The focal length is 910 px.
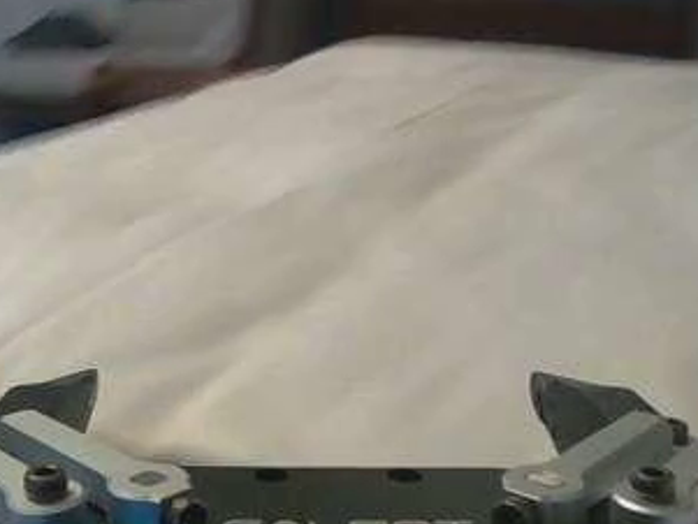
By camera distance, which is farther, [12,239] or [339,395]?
[12,239]

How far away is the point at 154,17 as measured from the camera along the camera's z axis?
12.242ft

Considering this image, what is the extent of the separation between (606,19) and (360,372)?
101.77 inches

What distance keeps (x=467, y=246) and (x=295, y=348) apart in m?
0.166

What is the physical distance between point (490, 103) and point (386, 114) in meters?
0.141

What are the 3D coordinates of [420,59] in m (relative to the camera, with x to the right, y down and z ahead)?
(0.107, -0.306, 1.357)

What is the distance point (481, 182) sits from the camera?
700 mm

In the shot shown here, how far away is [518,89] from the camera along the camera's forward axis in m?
1.096

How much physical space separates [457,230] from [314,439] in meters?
0.253

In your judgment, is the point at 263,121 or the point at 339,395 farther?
the point at 263,121

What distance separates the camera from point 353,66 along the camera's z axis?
131.4cm

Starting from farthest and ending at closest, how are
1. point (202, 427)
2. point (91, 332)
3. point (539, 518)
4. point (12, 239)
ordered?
point (12, 239) → point (91, 332) → point (202, 427) → point (539, 518)

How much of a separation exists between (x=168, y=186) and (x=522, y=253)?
0.941ft

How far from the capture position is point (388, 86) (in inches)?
42.92

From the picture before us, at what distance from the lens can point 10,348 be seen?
423mm

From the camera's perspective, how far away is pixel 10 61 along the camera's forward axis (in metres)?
3.414

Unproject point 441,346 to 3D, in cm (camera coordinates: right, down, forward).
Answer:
(4.3, 3.9, 44.1)

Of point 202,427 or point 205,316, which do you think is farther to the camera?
point 205,316

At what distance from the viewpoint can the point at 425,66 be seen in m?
1.269

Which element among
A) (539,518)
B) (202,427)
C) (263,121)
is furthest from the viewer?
(263,121)

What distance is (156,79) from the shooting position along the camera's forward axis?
181.3cm

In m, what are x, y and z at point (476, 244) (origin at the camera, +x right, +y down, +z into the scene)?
(0.077, -0.012, 0.566)

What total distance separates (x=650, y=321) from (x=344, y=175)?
0.293 meters
